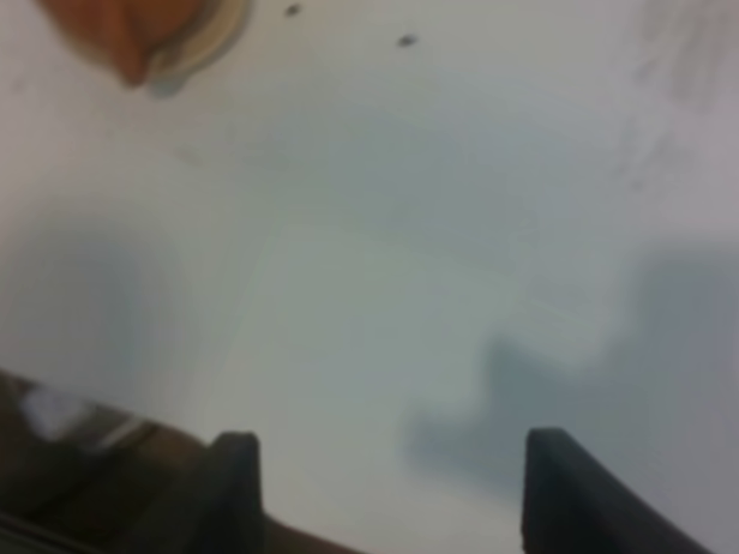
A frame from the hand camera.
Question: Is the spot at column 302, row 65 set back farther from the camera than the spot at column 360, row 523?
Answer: Yes.

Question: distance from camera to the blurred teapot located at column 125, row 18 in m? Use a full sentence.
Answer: Seen from the camera, the blurred teapot located at column 125, row 18 lies at a depth of 0.346 m.

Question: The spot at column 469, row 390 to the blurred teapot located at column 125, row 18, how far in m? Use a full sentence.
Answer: The real-world distance between the spot at column 469, row 390 and the blurred teapot located at column 125, row 18 is approximately 0.239 m.

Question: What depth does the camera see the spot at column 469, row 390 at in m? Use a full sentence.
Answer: The depth of the spot at column 469, row 390 is 0.348 m.

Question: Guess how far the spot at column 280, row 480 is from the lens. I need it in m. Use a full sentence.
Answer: The depth at the spot at column 280, row 480 is 0.338 m.

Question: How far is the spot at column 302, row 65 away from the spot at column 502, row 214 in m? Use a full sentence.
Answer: The distance from the spot at column 302, row 65 to the spot at column 502, row 214 is 0.132 m.

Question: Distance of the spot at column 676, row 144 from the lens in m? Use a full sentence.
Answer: Looking through the camera, the spot at column 676, row 144 is about 0.381 m away.

